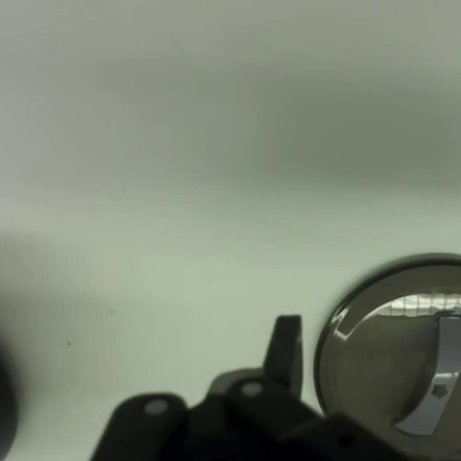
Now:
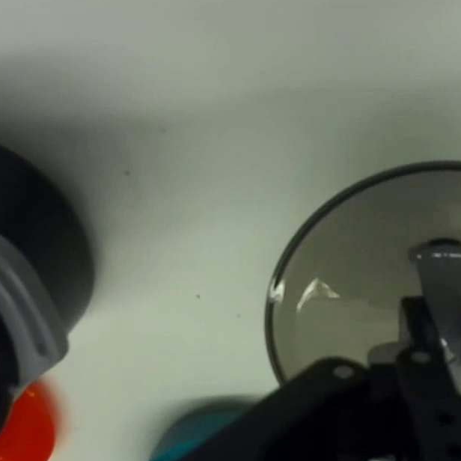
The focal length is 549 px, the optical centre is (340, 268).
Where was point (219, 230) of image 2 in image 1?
hidden
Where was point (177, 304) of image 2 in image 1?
hidden
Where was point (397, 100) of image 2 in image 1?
[320, 309]
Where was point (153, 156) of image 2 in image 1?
[92, 329]
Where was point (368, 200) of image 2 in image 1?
hidden
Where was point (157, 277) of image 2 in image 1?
[78, 433]
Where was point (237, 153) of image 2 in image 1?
[172, 335]
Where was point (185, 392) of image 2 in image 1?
out of view
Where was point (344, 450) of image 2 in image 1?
on the gripper
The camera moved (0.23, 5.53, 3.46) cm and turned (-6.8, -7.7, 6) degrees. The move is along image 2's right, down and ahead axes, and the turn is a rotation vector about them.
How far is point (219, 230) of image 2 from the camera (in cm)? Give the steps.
Match in image 1: hidden, so can't triangulate
Estimated depth ≈ 24.9 cm
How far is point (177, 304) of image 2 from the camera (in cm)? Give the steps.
Match in image 1: hidden, so can't triangulate
Estimated depth ≈ 26.7 cm
